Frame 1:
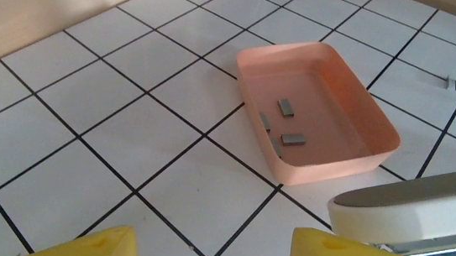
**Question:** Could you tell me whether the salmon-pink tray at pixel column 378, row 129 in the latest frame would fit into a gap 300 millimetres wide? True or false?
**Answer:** true

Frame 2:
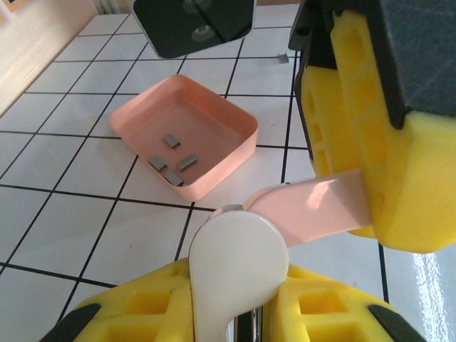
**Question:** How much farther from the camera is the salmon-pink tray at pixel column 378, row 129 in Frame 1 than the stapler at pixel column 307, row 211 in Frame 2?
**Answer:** 275 millimetres

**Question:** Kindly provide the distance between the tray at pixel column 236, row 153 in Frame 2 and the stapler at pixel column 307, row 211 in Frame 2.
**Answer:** 250 millimetres

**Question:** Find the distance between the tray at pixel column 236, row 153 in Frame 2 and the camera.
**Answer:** 323 millimetres

